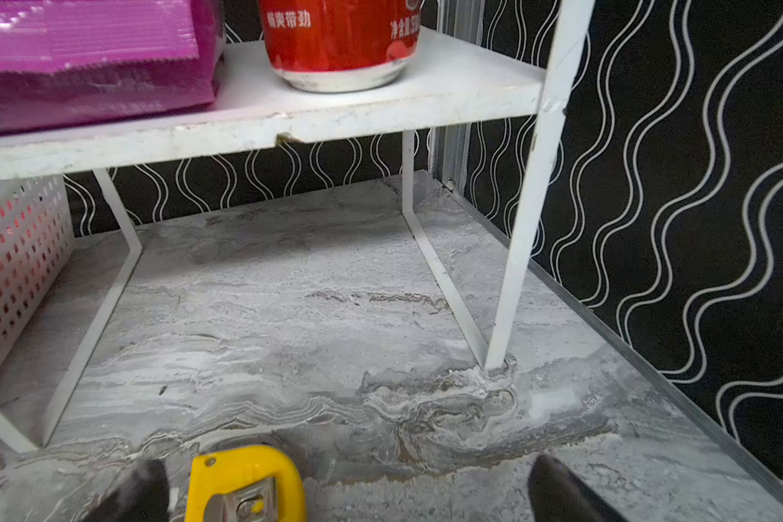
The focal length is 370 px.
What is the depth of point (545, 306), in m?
0.280
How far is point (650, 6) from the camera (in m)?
0.233
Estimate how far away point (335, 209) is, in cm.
41.4
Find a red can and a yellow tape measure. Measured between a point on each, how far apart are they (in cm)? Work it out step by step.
Red can: at (339, 3), depth ≈ 12.8 cm
Yellow tape measure: at (244, 517), depth ≈ 16.2 cm
Offset in the image plane ≈ 19.5 cm
Depth offset = 16.2 − 12.8 = 3.4 cm
Distance = √(offset in the image plane² + depth offset²) = √(19.5² + 3.4²) = 19.8 cm
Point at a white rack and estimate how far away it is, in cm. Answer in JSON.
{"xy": [459, 82], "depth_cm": 15.3}
